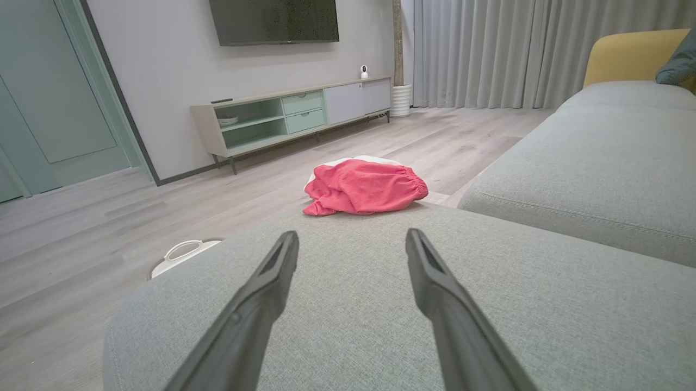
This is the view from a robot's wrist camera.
- Let me know the depth of the point at <124, 22>. I need it in millimeters.
- That's 1587 mm.
- Which is nearer to us in this shot, the point at <272, 155> or the point at <491, 223>?
- Going with the point at <491, 223>.
- Which is at less depth: the point at <489, 24> or the point at <163, 276>?
- The point at <163, 276> is closest.
- From where the camera stands, is the point at <639, 134> or the point at <271, 309> closer?
- The point at <271, 309> sits closer.
- distance the point at <124, 22> and the point at <163, 276>
I need it in millimeters.
- Close to 2096 mm.
